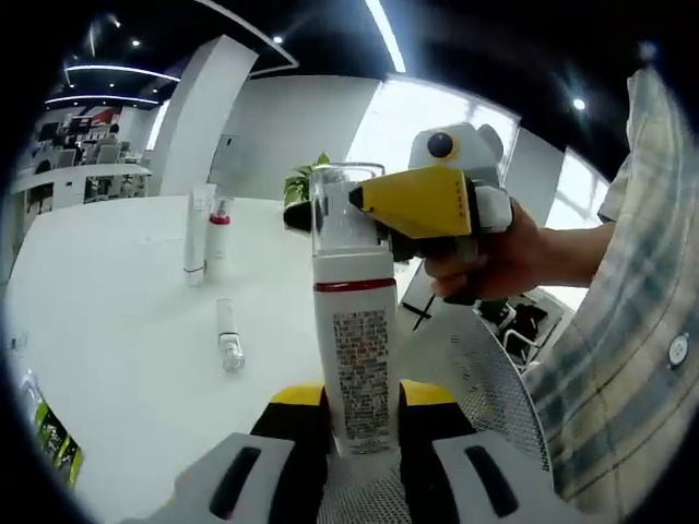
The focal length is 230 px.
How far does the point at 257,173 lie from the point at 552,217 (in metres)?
3.911

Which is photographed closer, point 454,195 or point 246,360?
point 454,195

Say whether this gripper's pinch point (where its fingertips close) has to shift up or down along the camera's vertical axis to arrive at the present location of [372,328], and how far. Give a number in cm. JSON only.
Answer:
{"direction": "up", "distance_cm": 3.2}

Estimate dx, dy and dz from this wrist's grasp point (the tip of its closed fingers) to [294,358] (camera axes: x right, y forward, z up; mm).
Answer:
(-91, 178, -66)

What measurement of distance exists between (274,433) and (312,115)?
3214mm

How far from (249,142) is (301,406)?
3.598 m

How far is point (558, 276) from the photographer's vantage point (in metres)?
0.160

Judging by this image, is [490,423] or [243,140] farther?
[243,140]

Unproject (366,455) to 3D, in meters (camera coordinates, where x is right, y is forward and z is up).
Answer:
(0.003, 0.083, -0.083)

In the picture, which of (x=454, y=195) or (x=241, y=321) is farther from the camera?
(x=241, y=321)

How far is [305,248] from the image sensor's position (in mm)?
769

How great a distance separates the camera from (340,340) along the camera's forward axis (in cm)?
7.9

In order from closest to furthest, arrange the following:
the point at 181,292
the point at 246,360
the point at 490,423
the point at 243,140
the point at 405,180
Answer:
1. the point at 405,180
2. the point at 490,423
3. the point at 246,360
4. the point at 181,292
5. the point at 243,140

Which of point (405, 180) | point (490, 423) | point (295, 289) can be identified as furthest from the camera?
point (295, 289)

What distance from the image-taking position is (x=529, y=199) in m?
2.087

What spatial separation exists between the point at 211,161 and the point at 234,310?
9.589 ft

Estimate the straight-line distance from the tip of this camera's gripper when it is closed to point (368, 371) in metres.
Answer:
0.046

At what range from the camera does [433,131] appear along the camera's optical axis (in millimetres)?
152

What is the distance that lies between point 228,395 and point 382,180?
0.855 feet

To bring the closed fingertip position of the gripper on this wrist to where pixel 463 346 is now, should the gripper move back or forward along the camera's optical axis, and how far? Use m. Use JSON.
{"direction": "forward", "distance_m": 0.105}

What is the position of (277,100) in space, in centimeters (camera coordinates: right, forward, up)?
(-117.1, 242.0, 248.7)

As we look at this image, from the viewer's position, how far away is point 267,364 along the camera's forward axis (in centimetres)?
27.1

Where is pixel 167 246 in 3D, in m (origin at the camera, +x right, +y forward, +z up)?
(-0.473, 0.416, 0.074)

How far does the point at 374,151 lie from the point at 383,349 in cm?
275.3

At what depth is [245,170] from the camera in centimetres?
275.7

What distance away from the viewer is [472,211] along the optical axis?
9.0 centimetres

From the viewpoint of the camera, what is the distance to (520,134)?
1903mm
